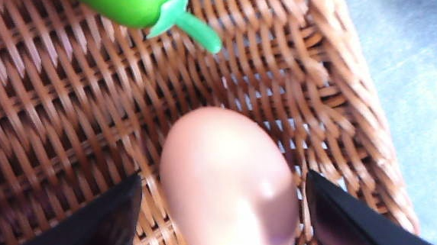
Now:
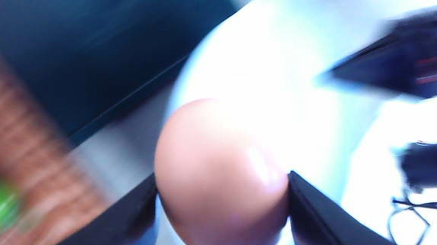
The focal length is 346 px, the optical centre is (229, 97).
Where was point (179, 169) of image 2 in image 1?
moved
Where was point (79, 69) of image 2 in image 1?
out of view
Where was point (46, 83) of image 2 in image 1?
out of view
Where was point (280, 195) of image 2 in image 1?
moved
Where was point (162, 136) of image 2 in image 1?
moved
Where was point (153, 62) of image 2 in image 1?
out of view
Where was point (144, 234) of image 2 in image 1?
on the gripper
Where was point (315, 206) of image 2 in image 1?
on the gripper
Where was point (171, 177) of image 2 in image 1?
moved
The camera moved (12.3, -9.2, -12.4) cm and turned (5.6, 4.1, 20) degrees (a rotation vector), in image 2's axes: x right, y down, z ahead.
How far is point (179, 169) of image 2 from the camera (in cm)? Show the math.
Match in image 1: it moved, so can't triangulate
Estimated depth: about 10.8 cm
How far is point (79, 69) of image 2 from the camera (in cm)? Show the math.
Match in image 1: out of view, so can't triangulate
Estimated depth: about 31.7 cm
